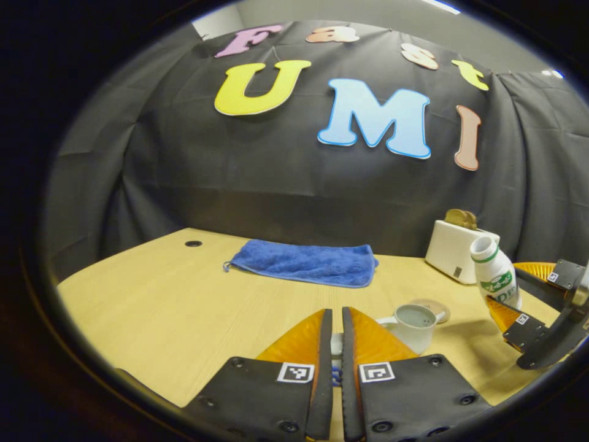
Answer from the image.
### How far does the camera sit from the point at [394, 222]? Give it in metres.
0.60 metres

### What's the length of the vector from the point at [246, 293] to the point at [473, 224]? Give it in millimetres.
670 millimetres

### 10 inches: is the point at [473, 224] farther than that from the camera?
yep

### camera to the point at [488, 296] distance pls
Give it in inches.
6 inches

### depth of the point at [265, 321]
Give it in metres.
0.28 metres

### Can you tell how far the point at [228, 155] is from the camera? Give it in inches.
25 inches

